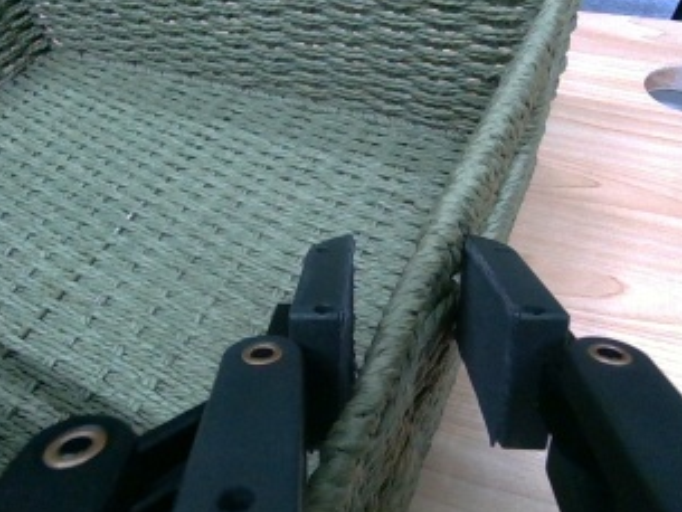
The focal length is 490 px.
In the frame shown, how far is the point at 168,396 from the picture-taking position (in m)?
0.195

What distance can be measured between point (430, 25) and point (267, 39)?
9.8 cm

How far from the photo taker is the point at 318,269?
86 millimetres

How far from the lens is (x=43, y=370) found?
0.207 m

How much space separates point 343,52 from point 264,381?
0.237 m

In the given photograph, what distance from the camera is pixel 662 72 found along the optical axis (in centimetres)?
30.8

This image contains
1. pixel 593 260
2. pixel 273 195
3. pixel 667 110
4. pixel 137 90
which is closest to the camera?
pixel 593 260

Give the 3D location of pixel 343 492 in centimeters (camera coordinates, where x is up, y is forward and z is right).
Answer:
(-3.0, 6.2, 0.0)

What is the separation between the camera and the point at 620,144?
0.877 ft

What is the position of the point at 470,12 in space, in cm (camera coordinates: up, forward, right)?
(11.5, 22.6, 6.1)

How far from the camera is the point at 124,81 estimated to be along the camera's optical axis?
1.110 feet

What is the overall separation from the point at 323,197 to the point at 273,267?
0.047 metres

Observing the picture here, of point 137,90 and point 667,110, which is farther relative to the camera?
point 137,90

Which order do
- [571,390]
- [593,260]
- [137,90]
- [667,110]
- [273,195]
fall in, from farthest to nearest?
[137,90] > [667,110] > [273,195] > [593,260] > [571,390]

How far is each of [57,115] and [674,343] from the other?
37.0 cm

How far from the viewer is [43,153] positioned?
30.1cm

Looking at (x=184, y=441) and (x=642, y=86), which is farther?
(x=642, y=86)

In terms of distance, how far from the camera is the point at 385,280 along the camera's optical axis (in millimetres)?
215

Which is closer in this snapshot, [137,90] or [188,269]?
[188,269]

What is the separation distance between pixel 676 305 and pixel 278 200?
191 millimetres

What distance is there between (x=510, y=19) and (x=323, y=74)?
0.355ft

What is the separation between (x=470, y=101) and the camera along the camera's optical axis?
9.85 inches

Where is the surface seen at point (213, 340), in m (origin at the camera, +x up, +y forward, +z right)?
(-0.036, 0.209, -0.054)
